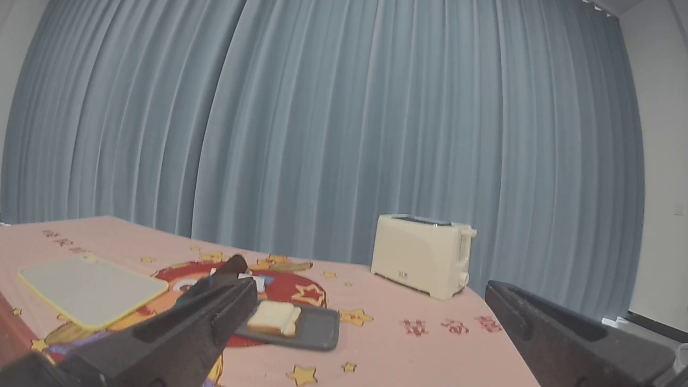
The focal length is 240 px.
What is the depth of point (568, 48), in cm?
142.2
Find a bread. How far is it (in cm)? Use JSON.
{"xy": [274, 318], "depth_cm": 30.1}
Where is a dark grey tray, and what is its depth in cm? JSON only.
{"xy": [318, 325], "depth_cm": 32.9}
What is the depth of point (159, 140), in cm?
110.2
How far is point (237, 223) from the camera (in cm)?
110.1
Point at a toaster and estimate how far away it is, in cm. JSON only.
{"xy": [425, 254], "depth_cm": 52.3}
